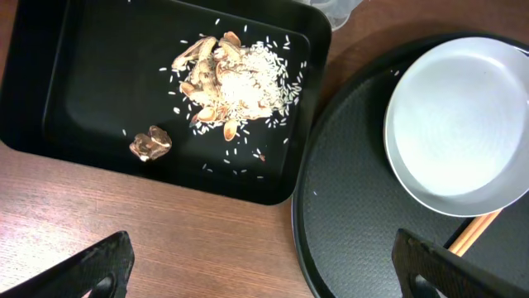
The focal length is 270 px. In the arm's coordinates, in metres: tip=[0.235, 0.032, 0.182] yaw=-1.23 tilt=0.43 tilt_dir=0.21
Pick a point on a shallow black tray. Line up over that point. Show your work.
Shallow black tray: pixel (49, 82)
Where the gripper would land: (253, 177)
Gap right in the picture ≈ -0.202 m
Gap up in the picture ≈ 0.094 m
Picture right, in the arm's axes = (cos(yaw), sin(yaw)) = (cos(-1.23), sin(-1.23)) = (0.334, -0.942)
Picture up, in the arm's axes = (-sin(yaw), cos(yaw)) = (0.942, 0.334)
Move = gap right * picture right + gap up * picture up = -0.202 * (0.334, -0.942) + 0.094 * (0.942, 0.334) = (0.021, 0.222) m
Goal = tip + move = (0.235, 0.032) + (0.021, 0.222) = (0.256, 0.254) m
Distance to move = sqrt(0.021^2 + 0.222^2) = 0.223 m
Lined up before the move (within 0.02 m)? 0.223 >= 0.02, so no
